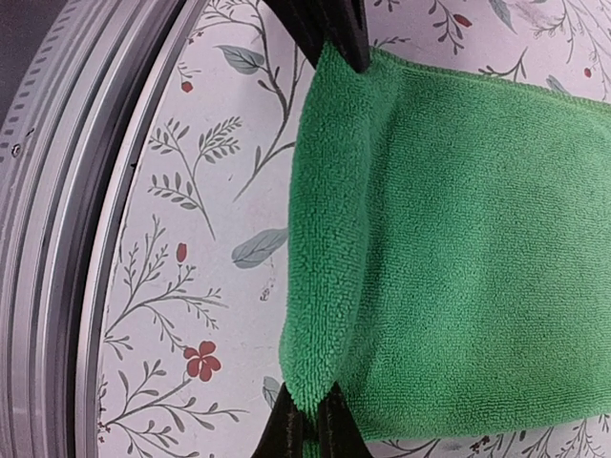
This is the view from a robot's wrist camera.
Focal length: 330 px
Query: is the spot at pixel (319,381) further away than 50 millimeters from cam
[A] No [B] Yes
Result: B
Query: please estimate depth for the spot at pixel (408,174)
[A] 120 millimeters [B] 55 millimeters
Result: A
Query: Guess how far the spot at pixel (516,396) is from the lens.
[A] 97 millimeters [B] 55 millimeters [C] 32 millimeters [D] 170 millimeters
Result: A
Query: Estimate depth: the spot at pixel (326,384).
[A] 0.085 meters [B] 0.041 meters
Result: A
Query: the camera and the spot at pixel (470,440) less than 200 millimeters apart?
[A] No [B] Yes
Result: B
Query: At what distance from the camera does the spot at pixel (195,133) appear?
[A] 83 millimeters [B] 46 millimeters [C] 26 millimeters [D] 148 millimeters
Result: D
